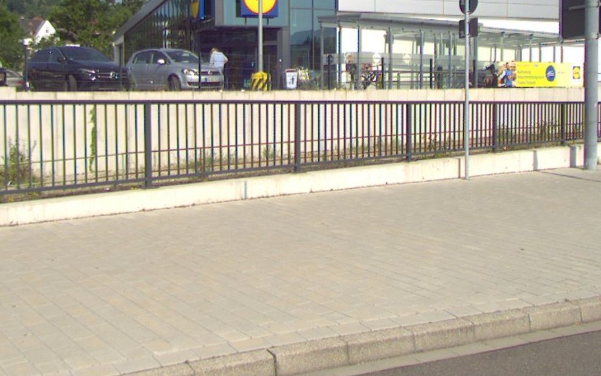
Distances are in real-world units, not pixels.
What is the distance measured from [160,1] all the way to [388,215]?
38168mm

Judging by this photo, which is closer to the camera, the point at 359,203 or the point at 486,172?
the point at 359,203

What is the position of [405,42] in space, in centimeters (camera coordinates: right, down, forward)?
(555, -746, 3623)

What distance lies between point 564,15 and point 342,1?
2052 cm

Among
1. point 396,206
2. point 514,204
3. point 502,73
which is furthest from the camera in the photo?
point 502,73

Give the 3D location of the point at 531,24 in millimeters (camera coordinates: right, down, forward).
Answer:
(13072, -8999, 39291)

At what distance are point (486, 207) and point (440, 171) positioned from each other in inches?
107

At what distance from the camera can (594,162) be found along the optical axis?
14.2 meters

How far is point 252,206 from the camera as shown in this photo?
854 cm

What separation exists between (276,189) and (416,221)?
2.29 metres

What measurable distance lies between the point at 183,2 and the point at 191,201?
3181cm

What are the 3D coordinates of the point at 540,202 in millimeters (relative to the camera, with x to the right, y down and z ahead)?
(3286, 162, 9775)

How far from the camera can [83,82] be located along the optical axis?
55.0ft

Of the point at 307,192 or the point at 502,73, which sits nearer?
the point at 307,192

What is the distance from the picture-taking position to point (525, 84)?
2895cm

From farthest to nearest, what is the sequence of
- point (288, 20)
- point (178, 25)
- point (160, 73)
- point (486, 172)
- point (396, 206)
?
point (178, 25)
point (288, 20)
point (160, 73)
point (486, 172)
point (396, 206)

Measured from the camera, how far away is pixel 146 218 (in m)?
7.66

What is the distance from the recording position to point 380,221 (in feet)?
25.9

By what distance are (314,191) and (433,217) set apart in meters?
2.14

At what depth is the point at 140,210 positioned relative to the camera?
8.14 meters

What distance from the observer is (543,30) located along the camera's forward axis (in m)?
33.2

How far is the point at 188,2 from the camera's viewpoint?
121 feet
